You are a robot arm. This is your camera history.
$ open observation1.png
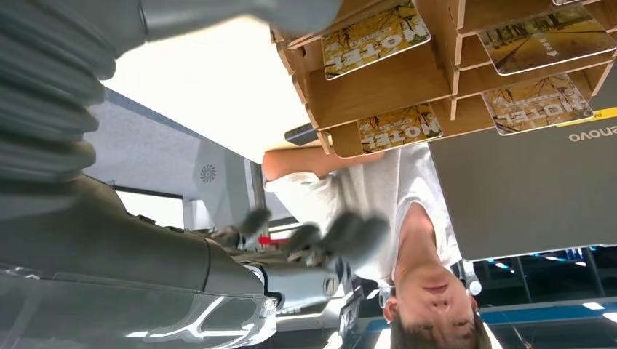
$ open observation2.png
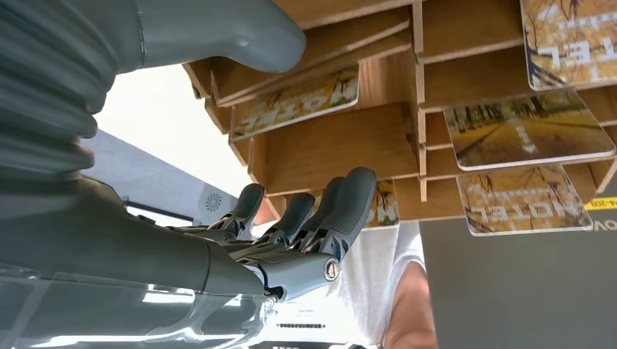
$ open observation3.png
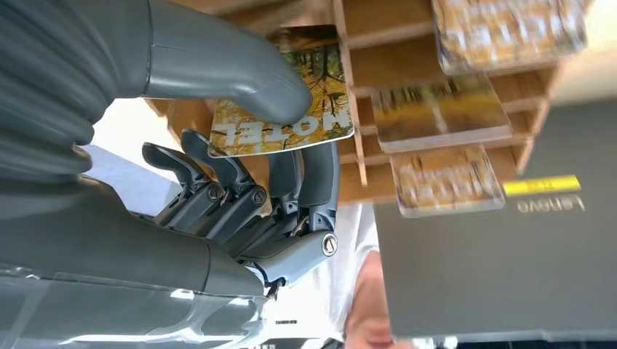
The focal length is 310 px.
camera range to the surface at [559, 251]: 29.0 cm
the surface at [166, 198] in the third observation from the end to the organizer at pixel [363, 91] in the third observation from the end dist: 313.8 cm
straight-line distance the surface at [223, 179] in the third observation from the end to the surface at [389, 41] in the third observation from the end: 133.8 cm
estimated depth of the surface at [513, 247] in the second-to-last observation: 29.9 cm
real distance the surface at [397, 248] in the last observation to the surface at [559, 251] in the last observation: 14.6 cm
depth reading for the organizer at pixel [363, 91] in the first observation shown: 22.4 cm
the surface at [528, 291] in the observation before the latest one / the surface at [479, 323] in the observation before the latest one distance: 5.3 cm
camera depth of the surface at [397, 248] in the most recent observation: 32.3 cm
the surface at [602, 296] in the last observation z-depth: 26.9 cm
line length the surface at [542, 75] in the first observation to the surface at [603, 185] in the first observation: 21.0 cm
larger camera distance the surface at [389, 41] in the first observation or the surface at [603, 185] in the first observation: the surface at [603, 185] in the first observation
